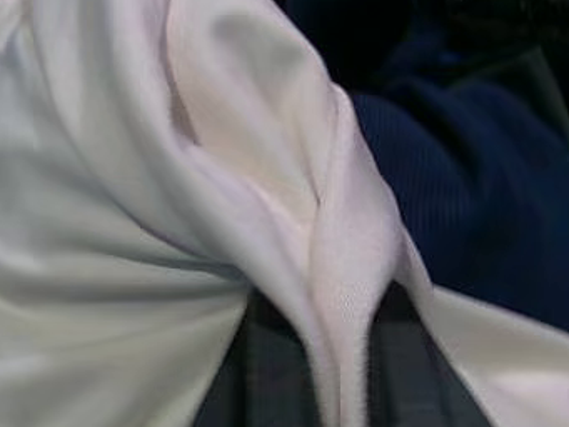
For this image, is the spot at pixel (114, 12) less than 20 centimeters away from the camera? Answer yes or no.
Yes.
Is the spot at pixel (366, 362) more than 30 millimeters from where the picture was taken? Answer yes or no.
Yes.
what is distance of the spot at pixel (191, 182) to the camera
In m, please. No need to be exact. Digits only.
0.10
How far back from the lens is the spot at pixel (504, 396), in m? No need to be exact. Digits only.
0.09
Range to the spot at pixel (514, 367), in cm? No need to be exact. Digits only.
10
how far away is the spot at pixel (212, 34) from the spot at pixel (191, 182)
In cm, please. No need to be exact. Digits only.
3
